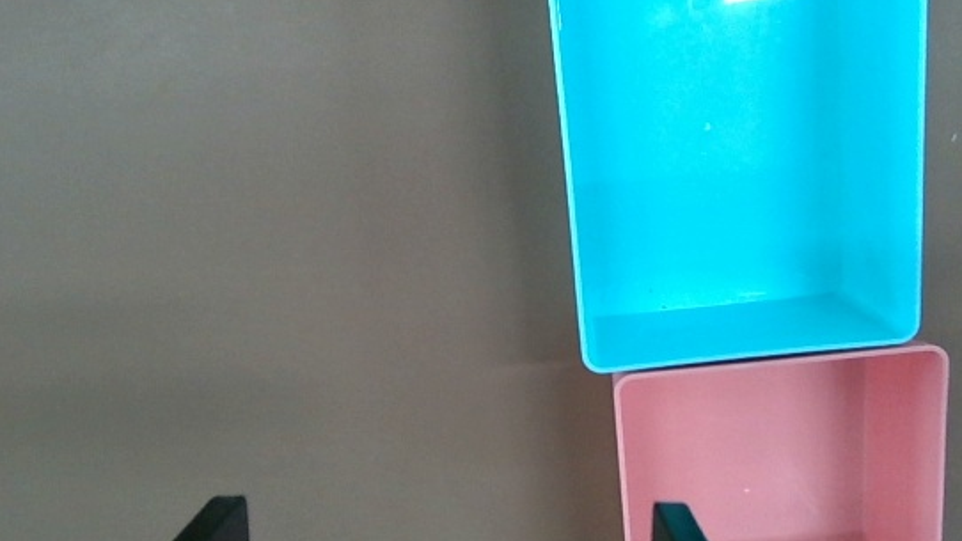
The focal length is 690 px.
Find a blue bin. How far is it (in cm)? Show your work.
Position in the image: (739, 15)
Edges: (562, 130), (923, 96)
Size in the image = √((923 - 562)² + (130 - 96)²) = 363 px
Physical size ≈ 25.2 cm
Distance from the camera = focal length × physical size / size in the image = 690 × 25.2 / 363 = 47.9 cm
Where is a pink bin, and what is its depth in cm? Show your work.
Position in the image: (803, 460)
Edges: (625, 525), (941, 491)
Size in the image = √((941 - 625)² + (525 - 491)²) = 318 px
Physical size ≈ 25.4 cm
Distance from the camera = focal length × physical size / size in the image = 690 × 25.4 / 318 = 55.1 cm
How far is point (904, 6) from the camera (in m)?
0.449
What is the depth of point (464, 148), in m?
0.561
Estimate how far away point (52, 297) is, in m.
0.599
